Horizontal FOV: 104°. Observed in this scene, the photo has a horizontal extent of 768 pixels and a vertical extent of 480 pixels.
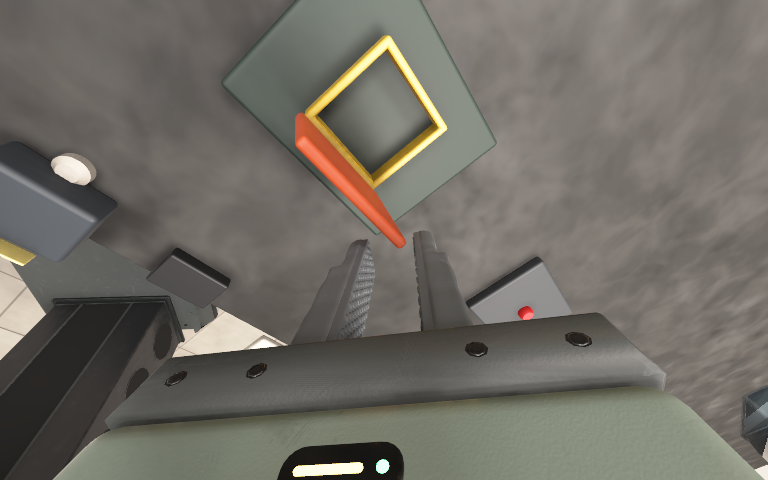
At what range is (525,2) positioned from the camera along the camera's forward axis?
18.8cm

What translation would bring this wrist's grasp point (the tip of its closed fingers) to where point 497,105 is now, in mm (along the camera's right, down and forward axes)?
(77, -107, 35)

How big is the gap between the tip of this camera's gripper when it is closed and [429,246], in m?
0.04

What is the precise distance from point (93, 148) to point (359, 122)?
17.0 centimetres

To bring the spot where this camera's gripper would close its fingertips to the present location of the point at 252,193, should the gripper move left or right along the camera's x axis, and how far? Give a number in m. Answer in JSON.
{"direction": "left", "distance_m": 0.104}

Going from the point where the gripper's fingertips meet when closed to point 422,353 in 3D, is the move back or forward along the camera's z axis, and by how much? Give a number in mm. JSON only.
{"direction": "back", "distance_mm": 119}

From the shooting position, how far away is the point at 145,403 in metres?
0.07

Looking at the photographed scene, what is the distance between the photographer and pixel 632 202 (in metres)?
0.29

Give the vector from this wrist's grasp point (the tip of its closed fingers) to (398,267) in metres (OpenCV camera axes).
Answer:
(0.008, 0.018, 0.105)

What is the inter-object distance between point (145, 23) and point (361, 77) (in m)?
0.12

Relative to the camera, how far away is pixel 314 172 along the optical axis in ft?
0.71

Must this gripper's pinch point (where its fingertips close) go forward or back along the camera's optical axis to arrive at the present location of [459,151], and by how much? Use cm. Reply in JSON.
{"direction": "forward", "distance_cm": 3.9}

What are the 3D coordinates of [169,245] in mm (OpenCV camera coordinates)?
(-169, 4, 238)

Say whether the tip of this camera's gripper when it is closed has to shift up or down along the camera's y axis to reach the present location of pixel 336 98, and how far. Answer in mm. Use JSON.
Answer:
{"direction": "up", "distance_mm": 98}

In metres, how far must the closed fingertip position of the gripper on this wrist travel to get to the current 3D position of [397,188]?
0.07

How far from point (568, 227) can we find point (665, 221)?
0.377 feet

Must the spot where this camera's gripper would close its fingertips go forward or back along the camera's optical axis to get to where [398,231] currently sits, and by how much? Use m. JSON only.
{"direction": "back", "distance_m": 0.031}

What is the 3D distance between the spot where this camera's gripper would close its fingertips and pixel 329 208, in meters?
0.08

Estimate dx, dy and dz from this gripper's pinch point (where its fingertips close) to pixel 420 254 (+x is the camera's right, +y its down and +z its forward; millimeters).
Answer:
(12, -1, -39)

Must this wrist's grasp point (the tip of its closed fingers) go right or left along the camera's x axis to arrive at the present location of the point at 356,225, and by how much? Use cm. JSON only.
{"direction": "left", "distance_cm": 2.9}
